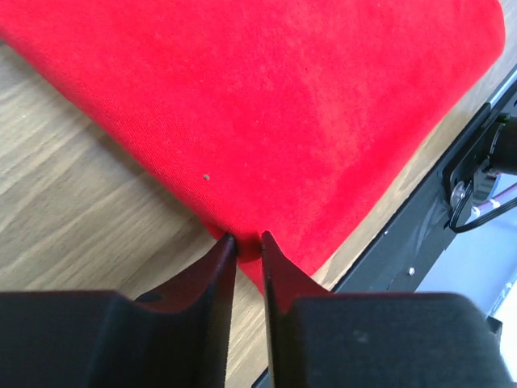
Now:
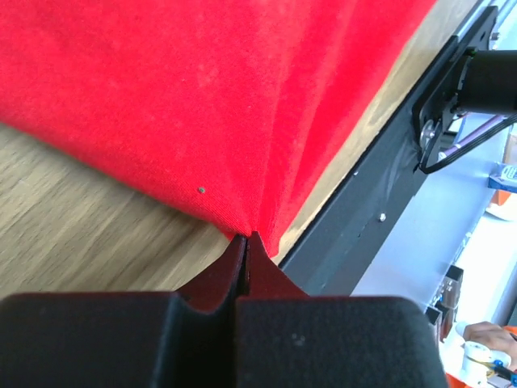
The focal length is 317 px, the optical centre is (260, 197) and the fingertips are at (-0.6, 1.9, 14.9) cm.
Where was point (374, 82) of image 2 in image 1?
[405, 152]
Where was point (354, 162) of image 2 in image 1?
[384, 223]
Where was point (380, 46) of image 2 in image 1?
[415, 123]
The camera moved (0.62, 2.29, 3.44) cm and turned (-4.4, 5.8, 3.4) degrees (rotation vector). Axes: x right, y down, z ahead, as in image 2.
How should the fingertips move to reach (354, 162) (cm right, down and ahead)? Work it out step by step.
Match in image 1: (384, 223)
Lens distortion: small
Corrected for the turn = (384, 223) rotated by (4.4, -5.8, -3.4) degrees = (349, 192)
Shift in y = 192 - 162 = 30 px
Pixels from centre = 192 - 197 = -5 px
Depth = (focal length · move down - pixels from centre · move ahead) / shift = (317 · 2.29 - (-5) · 3.44) / 30 = (725.93 - (-17.2)) / 30 = 743.13 / 30 = 24.8 cm
Right of the camera = (x - centre x) · depth / focal length = (354 - 260) · 24.8 / 317 = 7.4 cm
Down from the camera = (y - centre y) · depth / focal length = (162 - 197) · 24.8 / 317 = -2.7 cm
Offset = (right, down, depth) - fingertips = (7.4, -2.7, 24.8) - (-0.6, 1.9, 14.9) = (8.0, -4.6, 9.9) cm
Is that point where the fingertips would close? no
